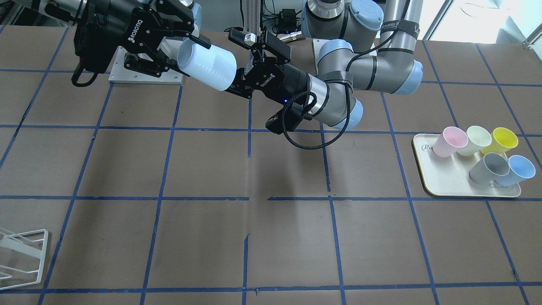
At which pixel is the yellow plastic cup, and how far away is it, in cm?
(503, 139), 93.2 cm
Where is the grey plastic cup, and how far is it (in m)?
(488, 169), 0.858 m
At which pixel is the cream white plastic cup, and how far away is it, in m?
(478, 138), 0.931 m
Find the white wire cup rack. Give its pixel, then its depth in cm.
(32, 244), 75.5 cm
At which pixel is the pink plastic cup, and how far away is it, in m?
(452, 139), 0.935 m
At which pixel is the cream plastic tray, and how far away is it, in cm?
(449, 176), 91.4 cm
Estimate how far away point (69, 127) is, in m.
0.94
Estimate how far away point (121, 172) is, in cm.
87.1
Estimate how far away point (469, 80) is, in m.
1.13
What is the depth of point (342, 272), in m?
0.77
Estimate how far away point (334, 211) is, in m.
0.84
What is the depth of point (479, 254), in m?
0.80
